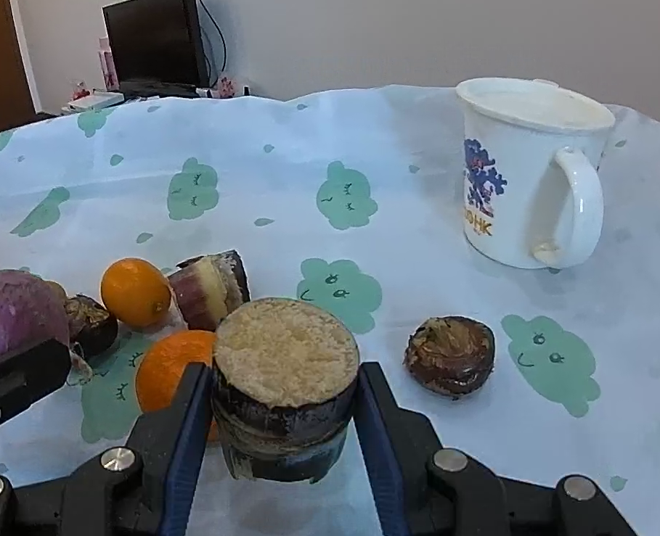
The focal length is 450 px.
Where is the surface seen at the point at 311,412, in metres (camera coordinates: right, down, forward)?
(-0.004, 0.033, 0.098)

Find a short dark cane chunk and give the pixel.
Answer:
(286, 384)

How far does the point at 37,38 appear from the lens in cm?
282.7

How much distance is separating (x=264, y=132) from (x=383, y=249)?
150mm

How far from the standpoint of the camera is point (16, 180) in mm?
355

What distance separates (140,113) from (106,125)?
0.119 feet

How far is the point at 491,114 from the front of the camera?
0.211 meters

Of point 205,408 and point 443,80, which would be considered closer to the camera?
point 205,408

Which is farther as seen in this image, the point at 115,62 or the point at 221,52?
the point at 115,62

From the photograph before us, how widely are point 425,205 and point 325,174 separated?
0.080 m

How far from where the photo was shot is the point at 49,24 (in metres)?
2.551

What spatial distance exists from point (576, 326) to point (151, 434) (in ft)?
0.701

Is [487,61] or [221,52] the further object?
[221,52]

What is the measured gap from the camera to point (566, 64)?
3.034 ft

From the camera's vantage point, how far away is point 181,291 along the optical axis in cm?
20.2

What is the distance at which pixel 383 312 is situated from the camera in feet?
0.750

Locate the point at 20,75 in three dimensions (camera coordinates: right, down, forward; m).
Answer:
(-2.924, -1.876, 3.227)

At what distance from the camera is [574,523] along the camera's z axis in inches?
2.34
